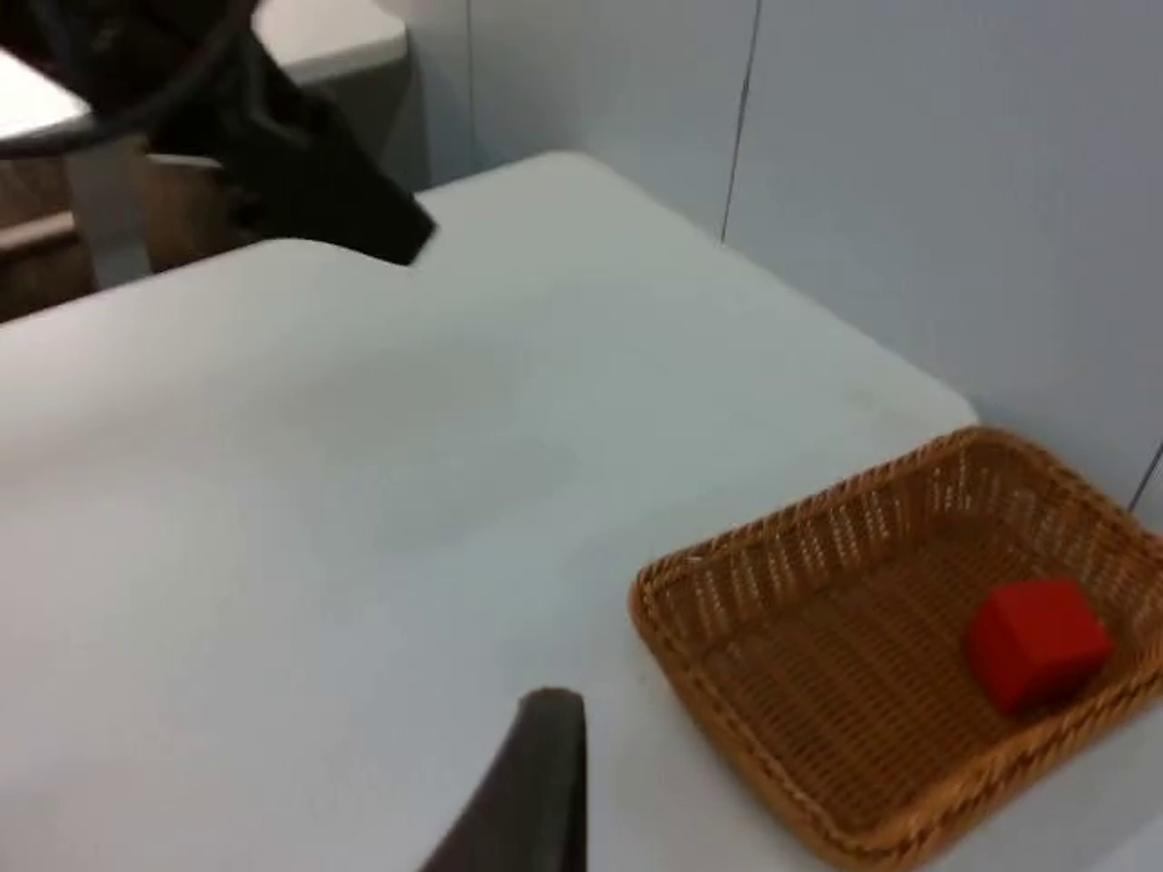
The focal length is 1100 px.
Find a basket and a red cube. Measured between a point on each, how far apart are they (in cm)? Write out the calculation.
Basket: pixel (800, 691), depth ≈ 60.8 cm
Red cube: pixel (1034, 640), depth ≈ 57.4 cm
Difference in the image plane ≈ 11.8 cm
Depth difference = 60.8 − 57.4 = 3.4 cm
Total distance = √(difference in the image plane² + depth difference²) = √(11.8² + 3.4²) = 12.3 cm
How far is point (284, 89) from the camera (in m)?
0.381
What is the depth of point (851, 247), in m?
0.871
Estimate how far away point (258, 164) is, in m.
0.374
